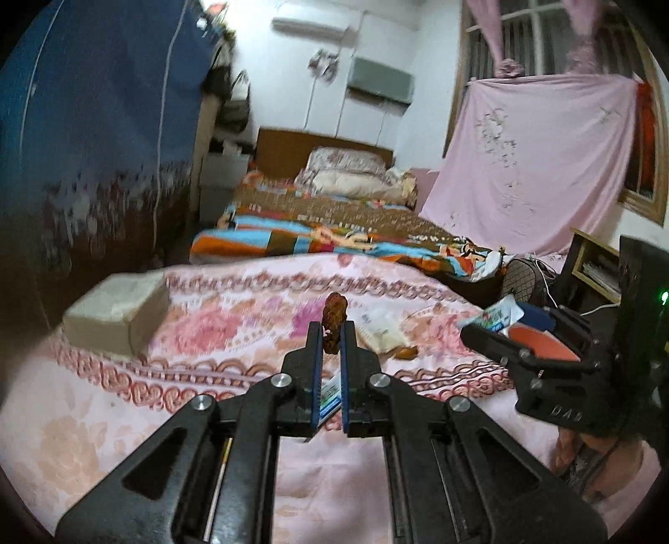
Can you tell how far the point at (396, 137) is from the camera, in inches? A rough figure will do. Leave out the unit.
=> 100
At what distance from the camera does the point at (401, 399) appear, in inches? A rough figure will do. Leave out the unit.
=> 3
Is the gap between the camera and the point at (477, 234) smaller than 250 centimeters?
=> Yes
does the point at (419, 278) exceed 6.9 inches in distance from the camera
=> Yes
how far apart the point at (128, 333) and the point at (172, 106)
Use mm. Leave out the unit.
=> 1307
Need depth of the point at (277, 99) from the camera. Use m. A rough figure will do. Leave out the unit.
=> 2.15
